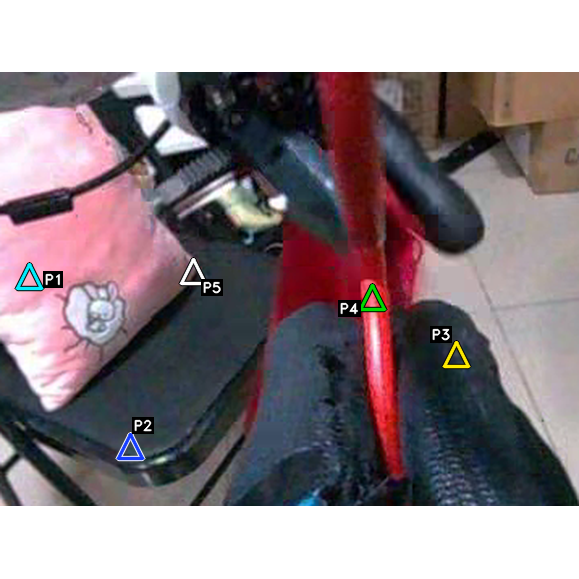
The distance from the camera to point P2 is 76.4 cm.
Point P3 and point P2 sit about 74.0 cm from each other.
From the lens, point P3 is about 7.3 cm away.
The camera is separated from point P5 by 93.3 cm.
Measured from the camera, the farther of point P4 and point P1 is point P1.
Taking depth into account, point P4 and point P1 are 75.2 cm apart.
